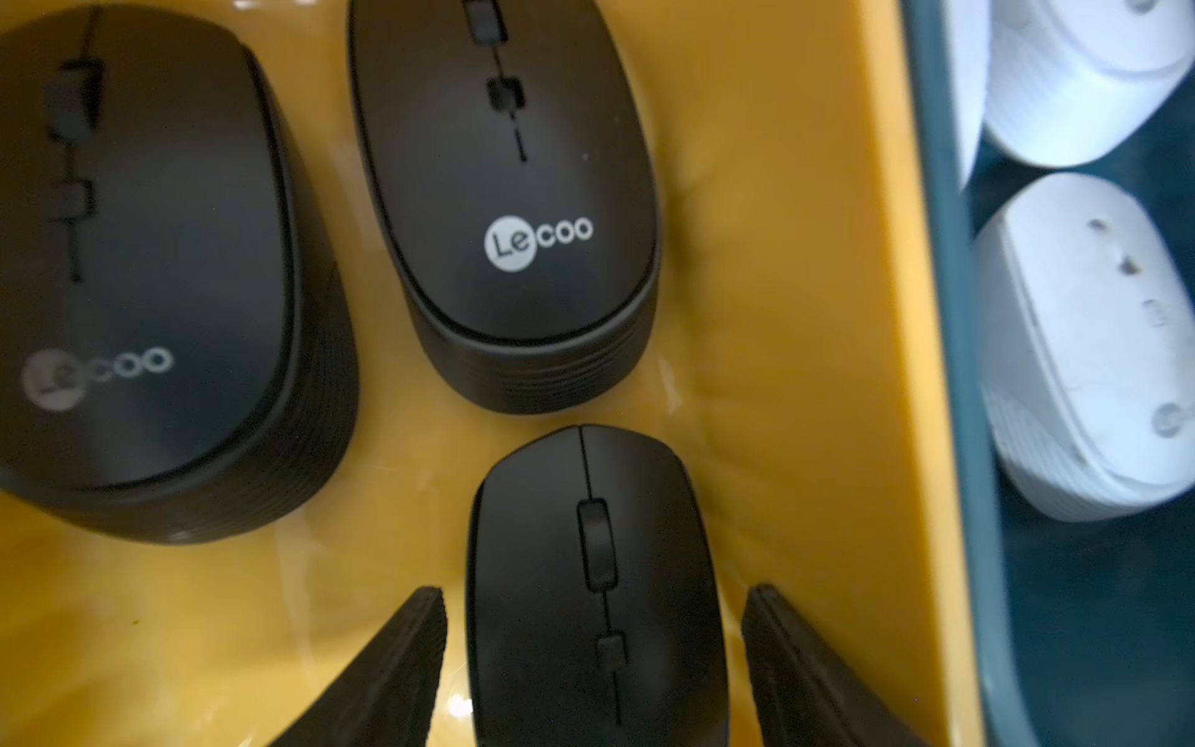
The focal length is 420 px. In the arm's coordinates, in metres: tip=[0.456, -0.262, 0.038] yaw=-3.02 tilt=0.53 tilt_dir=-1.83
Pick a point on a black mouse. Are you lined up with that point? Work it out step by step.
Black mouse: pixel (594, 549)
Spot straight below the gripper: (592, 609)
Offset right in the picture ≈ -0.002 m
Offset up in the picture ≈ 0.016 m
Picture right, in the arm's axes = (cos(yaw), sin(yaw)) = (cos(-3.02), sin(-3.02)) = (-0.993, -0.121)
Picture up, in the arm's axes = (-sin(yaw), cos(yaw)) = (0.121, -0.993)
Move = offset right × picture right + offset up × picture up = -0.002 × (-0.993, -0.121) + 0.016 × (0.121, -0.993) = (0.004, -0.016) m
New position = tip + move = (0.456, -0.262) + (0.004, -0.016) = (0.460, -0.278) m
Length of the move = √(0.004² + (-0.016)²) = 0.016 m
Lined up (within 0.02 m)? 0.016 < 0.02, so yes
